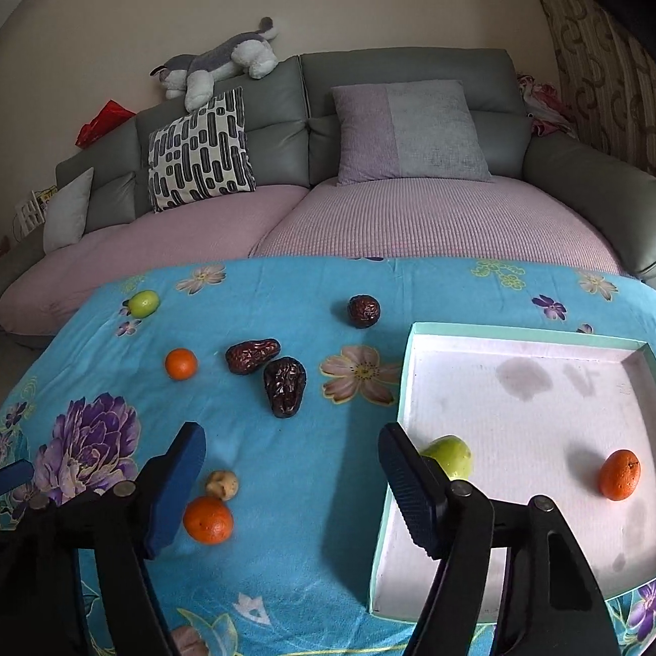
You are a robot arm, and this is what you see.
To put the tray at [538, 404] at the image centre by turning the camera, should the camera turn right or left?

Right.

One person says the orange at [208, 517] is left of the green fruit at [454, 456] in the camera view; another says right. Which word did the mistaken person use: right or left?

Right.

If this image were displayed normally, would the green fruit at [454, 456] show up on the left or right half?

Right.

